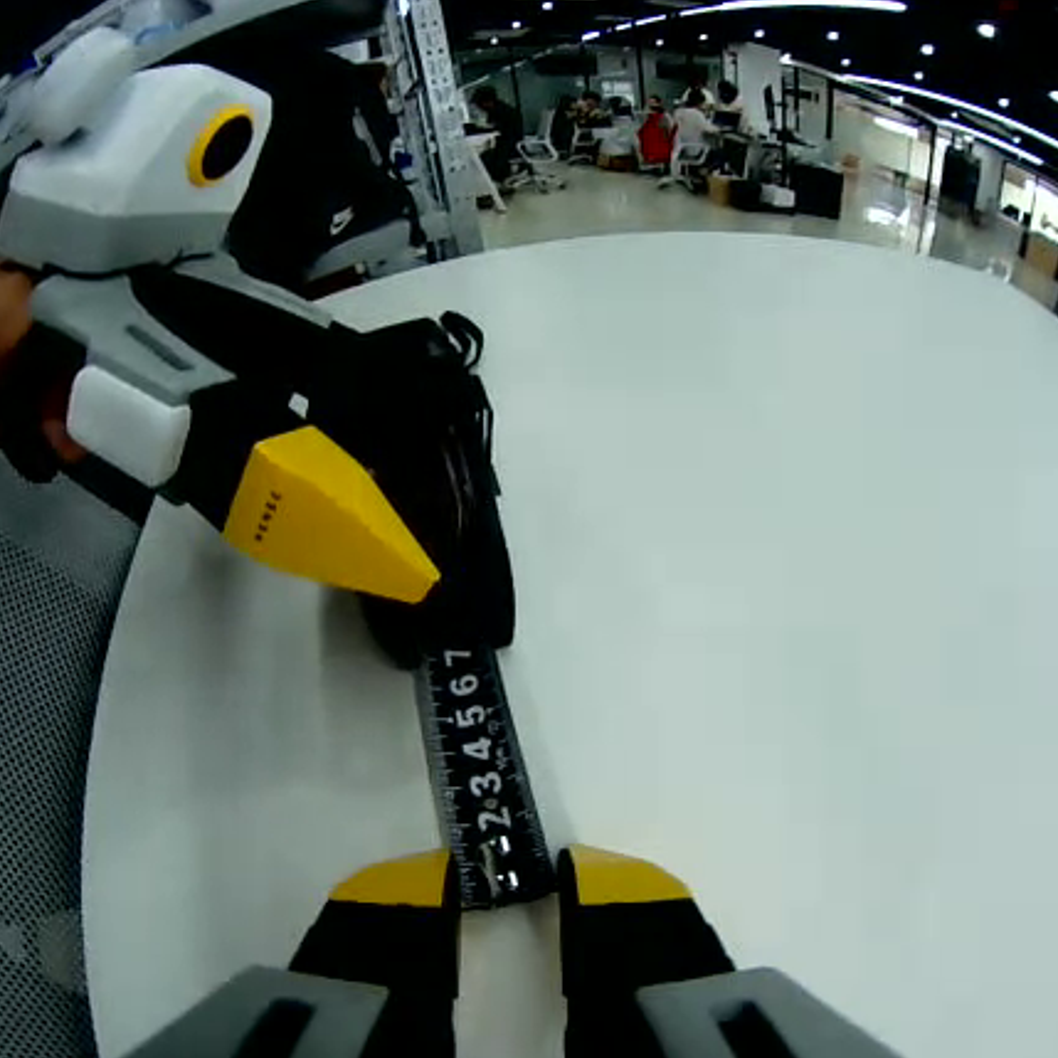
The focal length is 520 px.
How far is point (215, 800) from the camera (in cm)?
14.3
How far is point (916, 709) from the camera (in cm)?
12.8
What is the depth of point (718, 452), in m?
0.205
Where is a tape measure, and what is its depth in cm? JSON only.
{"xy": [492, 827], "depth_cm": 11.3}
